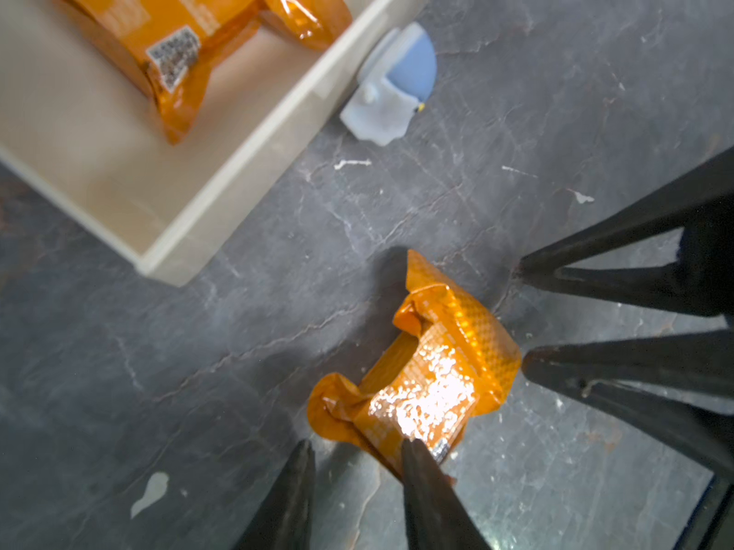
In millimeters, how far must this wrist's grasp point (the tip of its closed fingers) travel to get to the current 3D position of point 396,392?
21

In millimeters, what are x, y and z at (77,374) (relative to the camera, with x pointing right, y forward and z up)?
(-77, 79, -25)

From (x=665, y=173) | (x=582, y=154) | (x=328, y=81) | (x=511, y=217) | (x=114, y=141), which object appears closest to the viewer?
(x=328, y=81)

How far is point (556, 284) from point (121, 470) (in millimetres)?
170

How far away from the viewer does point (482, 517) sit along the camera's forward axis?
0.418ft

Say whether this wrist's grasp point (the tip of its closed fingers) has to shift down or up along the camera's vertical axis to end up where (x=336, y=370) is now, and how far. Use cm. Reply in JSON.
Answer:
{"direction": "up", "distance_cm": 2.0}

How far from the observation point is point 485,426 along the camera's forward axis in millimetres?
132

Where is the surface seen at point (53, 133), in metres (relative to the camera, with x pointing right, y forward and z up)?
(-0.086, 0.082, 0.037)

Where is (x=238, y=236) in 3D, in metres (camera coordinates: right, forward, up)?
(-0.042, 0.099, 0.012)

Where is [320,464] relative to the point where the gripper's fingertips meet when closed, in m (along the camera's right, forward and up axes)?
(-0.013, 0.008, -0.008)

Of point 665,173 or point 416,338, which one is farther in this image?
point 665,173

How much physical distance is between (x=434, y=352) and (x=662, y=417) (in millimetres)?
75

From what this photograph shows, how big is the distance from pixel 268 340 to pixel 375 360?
40mm

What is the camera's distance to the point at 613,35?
19.8cm

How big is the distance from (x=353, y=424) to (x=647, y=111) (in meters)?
0.260

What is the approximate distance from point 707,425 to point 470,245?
92 mm

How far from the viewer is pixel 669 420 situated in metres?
0.101

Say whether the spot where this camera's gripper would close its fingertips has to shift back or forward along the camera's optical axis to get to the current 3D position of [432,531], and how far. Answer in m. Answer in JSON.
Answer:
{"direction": "back", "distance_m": 0.034}

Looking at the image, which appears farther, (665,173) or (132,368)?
(665,173)

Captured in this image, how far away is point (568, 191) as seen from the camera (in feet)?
0.547

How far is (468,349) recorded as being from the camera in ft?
0.357

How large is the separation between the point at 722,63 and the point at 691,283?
0.852 feet

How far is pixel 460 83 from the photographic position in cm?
14.3

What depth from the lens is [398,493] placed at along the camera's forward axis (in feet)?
0.372

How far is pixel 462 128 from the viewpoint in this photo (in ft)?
0.464

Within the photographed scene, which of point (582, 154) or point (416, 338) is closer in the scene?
point (416, 338)

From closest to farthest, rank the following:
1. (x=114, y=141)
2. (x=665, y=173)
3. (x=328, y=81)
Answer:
(x=328, y=81) → (x=114, y=141) → (x=665, y=173)
